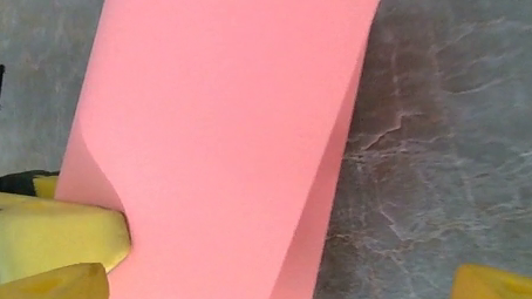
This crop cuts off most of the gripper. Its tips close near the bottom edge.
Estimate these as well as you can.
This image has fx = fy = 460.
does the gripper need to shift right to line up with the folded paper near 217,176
No.
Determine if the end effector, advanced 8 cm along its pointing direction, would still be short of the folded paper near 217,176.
No.
